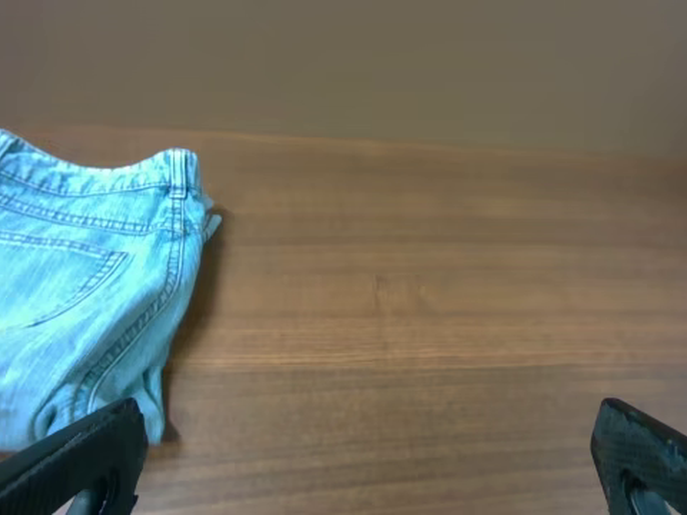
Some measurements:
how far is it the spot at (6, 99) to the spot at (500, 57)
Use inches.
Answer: 23.2 inches.
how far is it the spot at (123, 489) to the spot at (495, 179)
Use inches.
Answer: 21.5 inches.
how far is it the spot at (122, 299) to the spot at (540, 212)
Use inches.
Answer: 16.9 inches.
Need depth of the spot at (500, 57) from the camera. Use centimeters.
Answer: 56.3 centimeters.
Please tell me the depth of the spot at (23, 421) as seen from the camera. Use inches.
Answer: 9.3 inches.
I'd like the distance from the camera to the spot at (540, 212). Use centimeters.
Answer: 51.3 centimeters.
